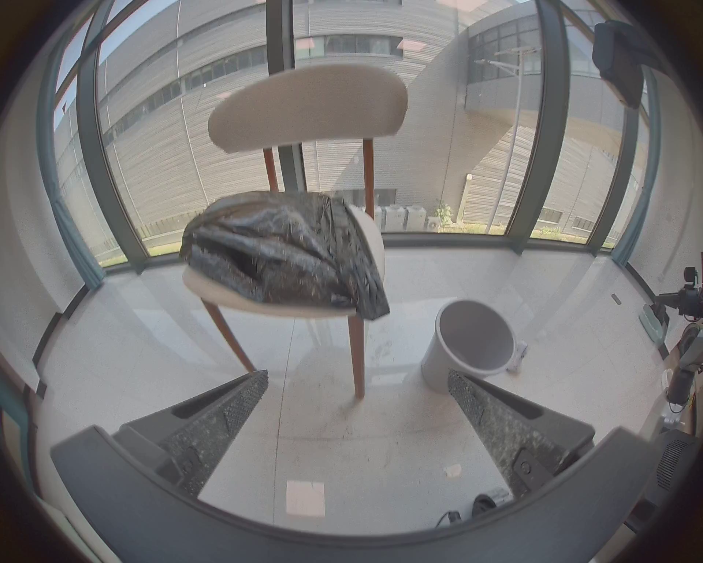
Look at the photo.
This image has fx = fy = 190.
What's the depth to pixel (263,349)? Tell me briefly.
The depth of pixel (263,349) is 62.6 centimeters.
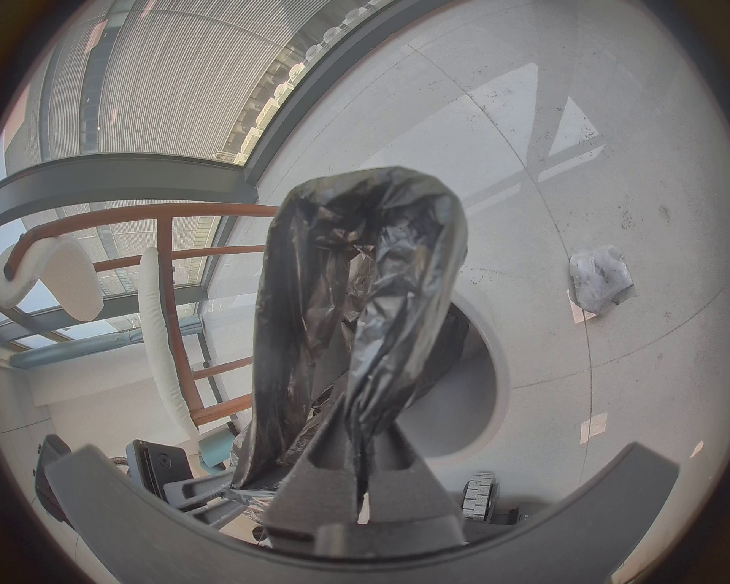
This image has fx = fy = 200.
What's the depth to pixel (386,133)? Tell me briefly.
The depth of pixel (386,133) is 37.5 centimeters.
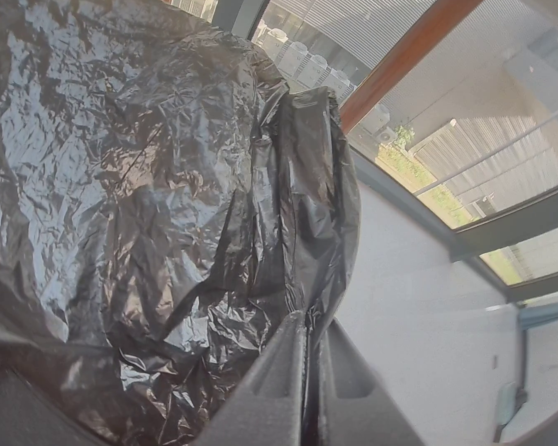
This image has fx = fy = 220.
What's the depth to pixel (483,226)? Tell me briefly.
The depth of pixel (483,226) is 80.0 centimeters.
